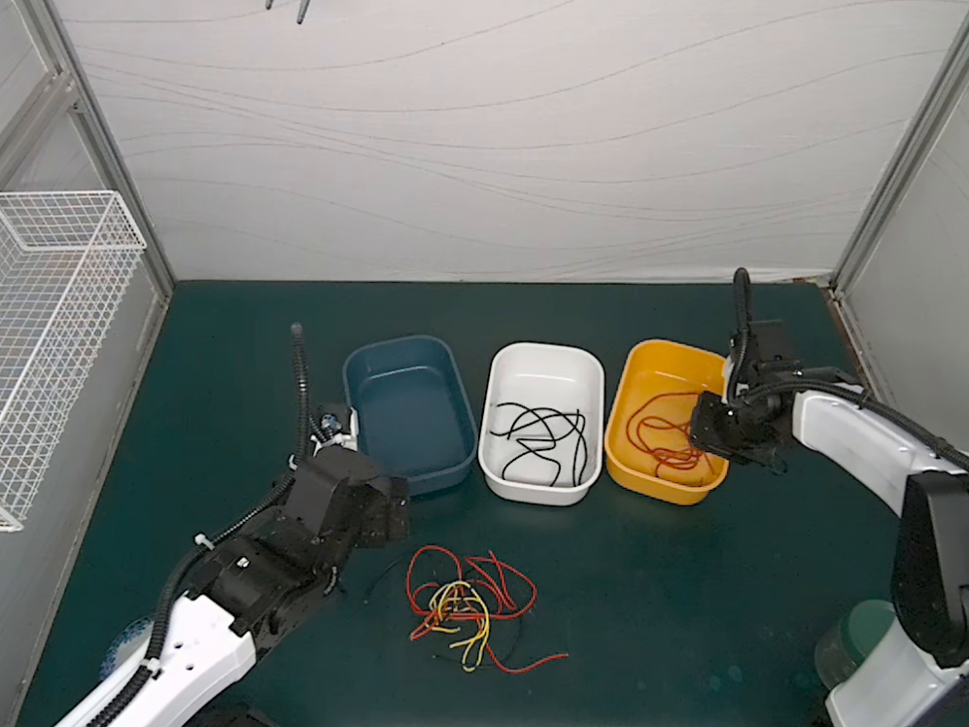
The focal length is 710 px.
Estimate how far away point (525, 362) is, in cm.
106.2
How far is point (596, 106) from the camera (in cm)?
99.8
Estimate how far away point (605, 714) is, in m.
0.794
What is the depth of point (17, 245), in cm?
81.5
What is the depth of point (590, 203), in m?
1.157
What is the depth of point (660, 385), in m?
1.093
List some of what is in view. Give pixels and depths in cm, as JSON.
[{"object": "black cable", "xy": [537, 431], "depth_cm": 104.2}]
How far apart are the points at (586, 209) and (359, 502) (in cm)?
72.8
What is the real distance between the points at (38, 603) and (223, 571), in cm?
50.2
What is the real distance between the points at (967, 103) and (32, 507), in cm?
120.8
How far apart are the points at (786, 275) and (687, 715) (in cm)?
78.2
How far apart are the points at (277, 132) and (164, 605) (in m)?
0.725
